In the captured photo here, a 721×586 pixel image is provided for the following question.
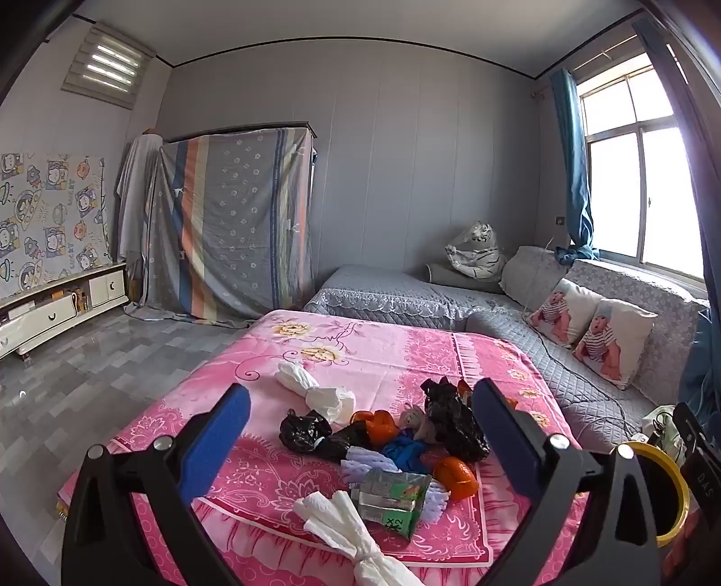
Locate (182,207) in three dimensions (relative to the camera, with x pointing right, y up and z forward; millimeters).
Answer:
(-1543, 857, 1923)

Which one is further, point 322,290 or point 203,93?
point 203,93

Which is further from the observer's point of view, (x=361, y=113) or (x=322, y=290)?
(x=361, y=113)

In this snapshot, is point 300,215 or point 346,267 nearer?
point 300,215

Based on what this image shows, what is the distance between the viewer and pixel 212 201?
6.290 ft

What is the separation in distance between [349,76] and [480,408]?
301.7 cm

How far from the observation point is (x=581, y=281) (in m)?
1.32

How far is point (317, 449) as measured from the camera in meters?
0.31

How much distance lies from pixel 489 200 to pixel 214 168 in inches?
98.47

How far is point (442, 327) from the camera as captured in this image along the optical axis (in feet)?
5.36

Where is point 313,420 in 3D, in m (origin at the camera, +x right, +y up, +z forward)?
(-0.061, -0.146, 0.332)

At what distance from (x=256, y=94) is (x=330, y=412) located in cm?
306.9

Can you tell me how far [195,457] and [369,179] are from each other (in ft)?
8.47

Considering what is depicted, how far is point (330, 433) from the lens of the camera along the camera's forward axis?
342 millimetres

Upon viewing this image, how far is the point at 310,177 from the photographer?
2082 millimetres

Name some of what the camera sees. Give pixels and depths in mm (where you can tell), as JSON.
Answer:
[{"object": "white cabinet", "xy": [54, 311]}, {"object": "green packet", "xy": [392, 496], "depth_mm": 214}, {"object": "pink flowered cloth", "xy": [396, 356], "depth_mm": 617}, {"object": "sheet-draped wardrobe", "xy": [230, 225], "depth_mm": 1970}, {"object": "lavender foam net", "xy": [365, 462]}]

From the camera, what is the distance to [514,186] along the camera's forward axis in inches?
89.77

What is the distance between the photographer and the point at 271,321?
745 millimetres
